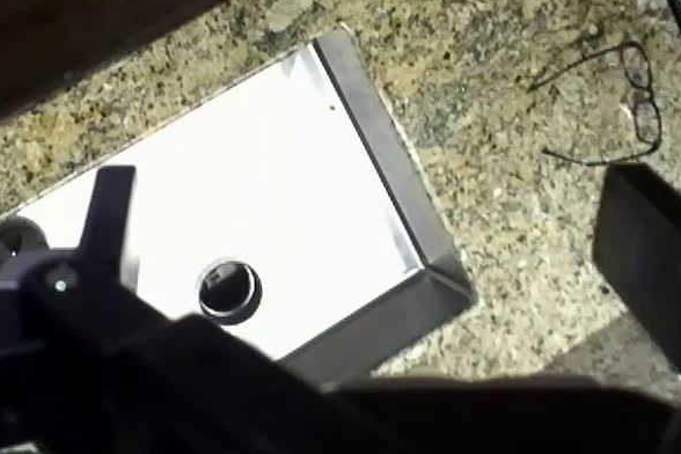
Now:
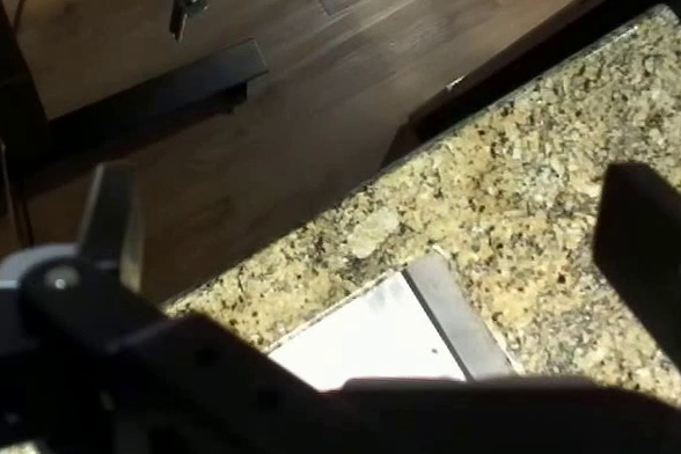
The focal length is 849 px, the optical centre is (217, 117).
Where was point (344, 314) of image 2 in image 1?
[258, 79]
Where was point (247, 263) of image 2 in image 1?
[174, 33]
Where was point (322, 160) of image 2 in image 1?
out of view
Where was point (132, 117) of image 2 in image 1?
out of view
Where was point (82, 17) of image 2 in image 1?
out of view
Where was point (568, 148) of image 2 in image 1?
out of view
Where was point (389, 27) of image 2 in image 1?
out of view
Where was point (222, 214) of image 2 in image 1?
out of view
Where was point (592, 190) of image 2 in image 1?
out of view
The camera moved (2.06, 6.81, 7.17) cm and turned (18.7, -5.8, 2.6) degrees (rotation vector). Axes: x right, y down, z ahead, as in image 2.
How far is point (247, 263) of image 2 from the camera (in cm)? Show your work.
Same point in image 1: (174, 33)
Lens distortion: small
With the camera's turn undone = (174, 33) rotated by (-18.7, 5.8, -2.6) degrees = (263, 314)
Shift in y = 314 - 263 = 51 px
Pixels from centre = 314 - 117 = 197 px
Depth = (focal length * move down - pixels from centre * move ahead) / shift = (849 * 6.81 - 197 * 7.17) / 51 = (5781.69 - 1412.49) / 51 = 4369.2 / 51 = 85.7 cm
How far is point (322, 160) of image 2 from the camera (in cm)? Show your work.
Same point in image 1: out of view, so can't triangulate
Depth: about 174.2 cm
